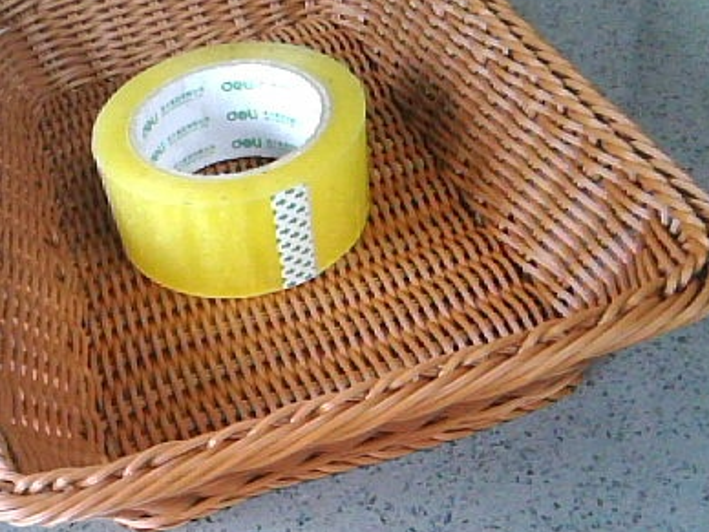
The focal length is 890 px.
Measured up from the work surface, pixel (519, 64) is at 62 mm.
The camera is 263 mm above the work surface.
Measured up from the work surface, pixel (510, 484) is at 0 mm.
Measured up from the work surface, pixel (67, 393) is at 27 mm.
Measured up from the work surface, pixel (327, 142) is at 61 mm.
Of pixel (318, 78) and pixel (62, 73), pixel (62, 73) is lower.
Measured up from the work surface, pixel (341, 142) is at 60 mm.
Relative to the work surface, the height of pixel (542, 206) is 33 mm.
